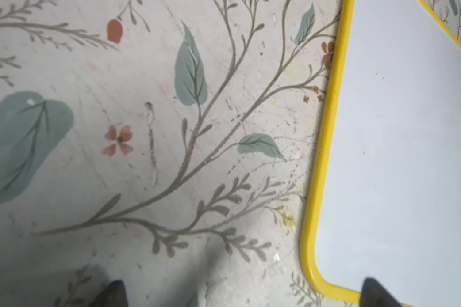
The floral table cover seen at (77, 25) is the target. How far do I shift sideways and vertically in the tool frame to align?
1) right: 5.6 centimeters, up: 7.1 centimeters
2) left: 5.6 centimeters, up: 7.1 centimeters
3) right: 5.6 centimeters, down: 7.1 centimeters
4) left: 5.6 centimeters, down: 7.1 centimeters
2) left: 5.6 centimeters, up: 7.1 centimeters
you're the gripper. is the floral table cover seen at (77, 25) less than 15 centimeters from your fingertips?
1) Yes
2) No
1) Yes
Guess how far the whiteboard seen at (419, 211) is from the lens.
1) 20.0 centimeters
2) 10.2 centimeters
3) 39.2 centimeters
1) 20.0 centimeters
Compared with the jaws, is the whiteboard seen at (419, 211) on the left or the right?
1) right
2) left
1) right
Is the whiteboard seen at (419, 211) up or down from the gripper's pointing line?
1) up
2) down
2) down
